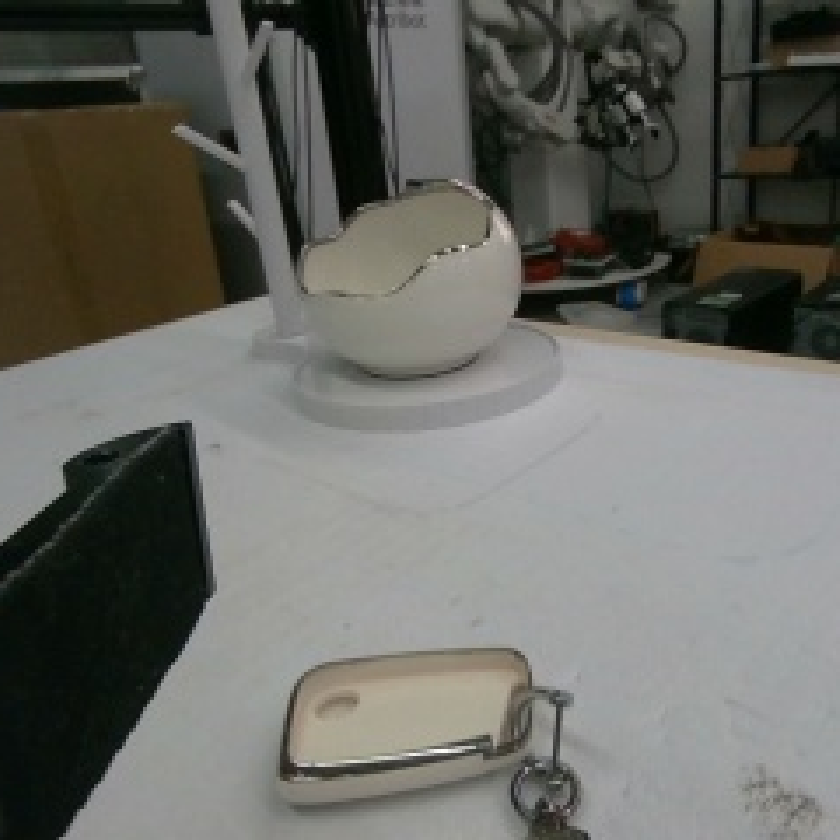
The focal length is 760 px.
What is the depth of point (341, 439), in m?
0.409
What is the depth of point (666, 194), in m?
3.430
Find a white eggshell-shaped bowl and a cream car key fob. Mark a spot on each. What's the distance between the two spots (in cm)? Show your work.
White eggshell-shaped bowl: at (414, 278), depth ≈ 40.0 cm
Cream car key fob: at (404, 722), depth ≈ 20.6 cm
Gap across the image ≈ 15.7 cm
Depth gap = 40.0 − 20.6 = 19.4 cm
Total distance = √(gap across the image² + depth gap²) = √(15.7² + 19.4²) = 25.0 cm
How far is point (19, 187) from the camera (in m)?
1.539
